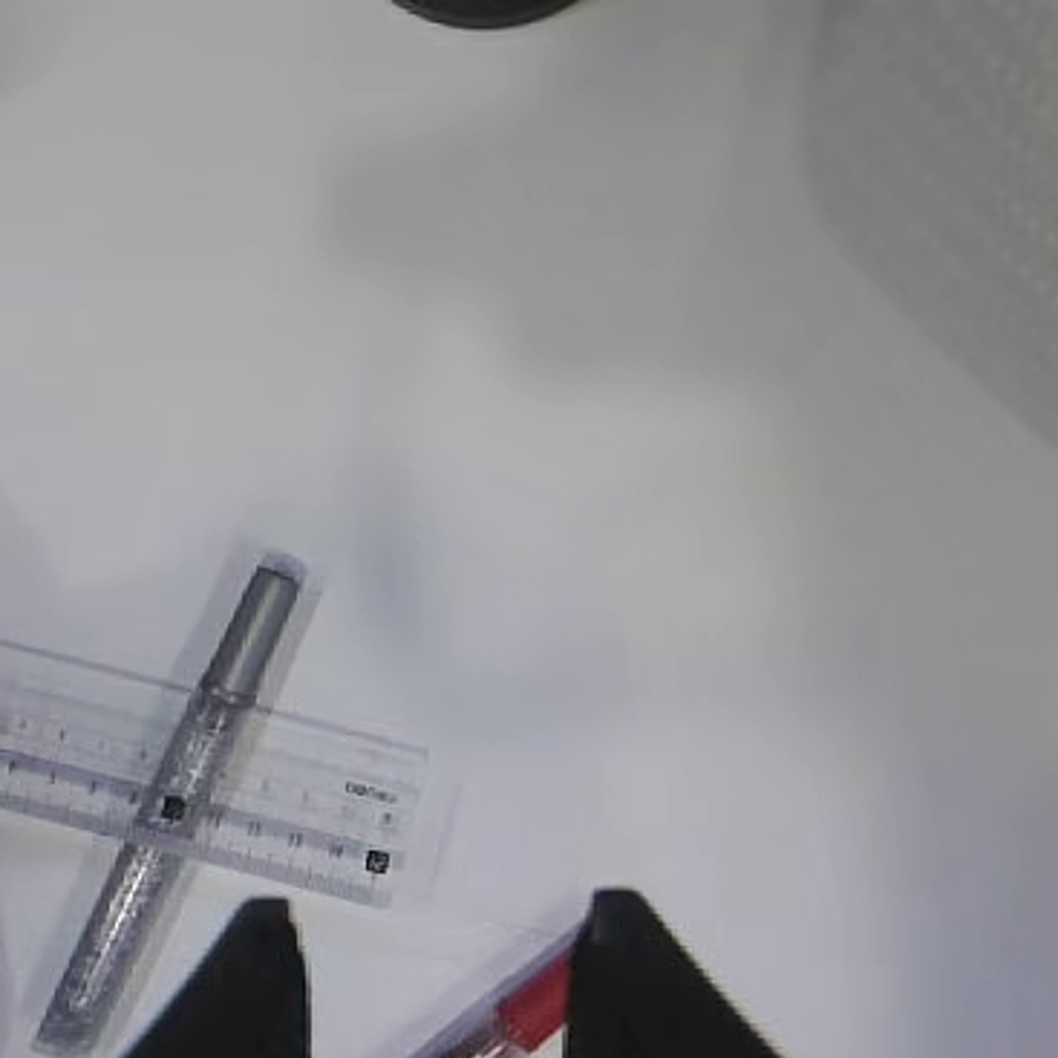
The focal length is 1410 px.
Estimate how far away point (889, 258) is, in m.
0.326
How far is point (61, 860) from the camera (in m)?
0.355
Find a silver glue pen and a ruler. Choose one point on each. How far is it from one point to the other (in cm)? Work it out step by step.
Silver glue pen: at (139, 880), depth ≈ 34.2 cm
Ruler: at (50, 736), depth ≈ 34.6 cm
Offset in the image plane ≈ 4.1 cm
Depth offset = 34.6 − 34.2 = 0.4 cm
Total distance = √(offset in the image plane² + depth offset²) = √(4.1² + 0.4²) = 4.1 cm
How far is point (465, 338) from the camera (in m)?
0.339
